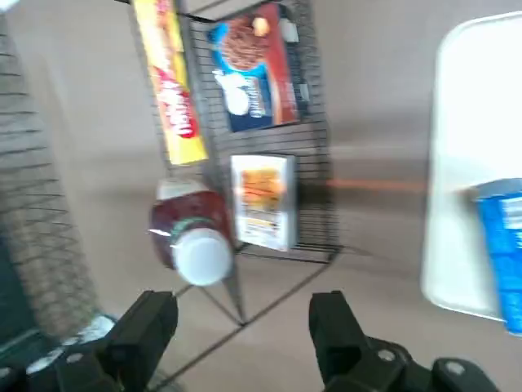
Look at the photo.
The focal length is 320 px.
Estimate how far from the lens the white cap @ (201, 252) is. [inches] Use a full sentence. The camera sees the white cap @ (201, 252) at a depth of 8.7 inches.
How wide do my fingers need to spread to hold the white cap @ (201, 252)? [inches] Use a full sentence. Edge to edge, the white cap @ (201, 252) spans 1.6 inches.
